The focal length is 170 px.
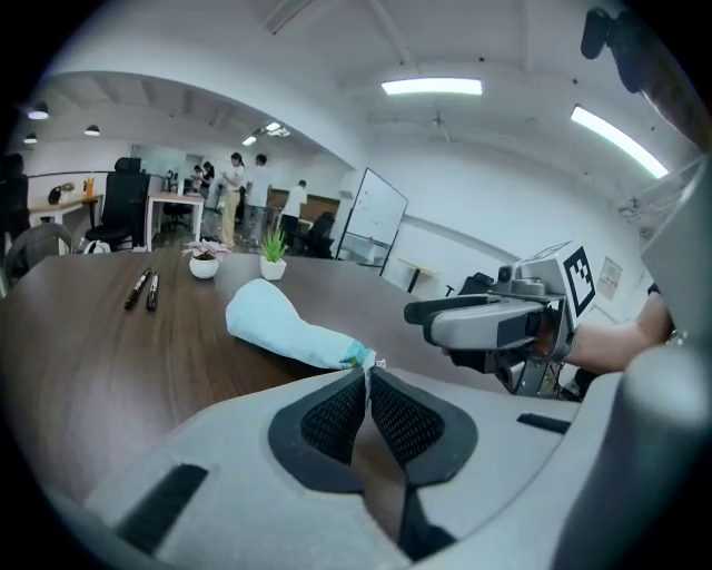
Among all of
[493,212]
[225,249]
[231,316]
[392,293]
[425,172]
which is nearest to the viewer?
[231,316]

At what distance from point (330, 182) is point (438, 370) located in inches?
182.32

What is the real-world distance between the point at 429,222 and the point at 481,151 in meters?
1.57

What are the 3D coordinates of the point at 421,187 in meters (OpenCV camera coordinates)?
(1.051, -1.756, 2.687)

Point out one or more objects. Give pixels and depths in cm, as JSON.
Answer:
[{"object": "pouch", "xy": [278, 324], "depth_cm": 19.6}]

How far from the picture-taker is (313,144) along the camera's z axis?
2.40 meters

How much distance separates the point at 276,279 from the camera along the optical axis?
0.40m

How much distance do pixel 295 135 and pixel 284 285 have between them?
323.6 centimetres

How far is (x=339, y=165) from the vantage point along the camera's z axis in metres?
3.66

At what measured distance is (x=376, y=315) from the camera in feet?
1.38

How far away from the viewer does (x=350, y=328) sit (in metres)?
0.33

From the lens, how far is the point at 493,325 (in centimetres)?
11.6

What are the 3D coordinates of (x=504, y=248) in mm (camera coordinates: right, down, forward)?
(2176, -558, 2100)

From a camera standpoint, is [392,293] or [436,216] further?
[436,216]

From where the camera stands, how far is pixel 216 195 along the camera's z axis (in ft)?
14.75

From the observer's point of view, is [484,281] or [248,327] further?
[484,281]

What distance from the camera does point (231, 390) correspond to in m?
0.14

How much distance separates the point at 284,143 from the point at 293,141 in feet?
1.62
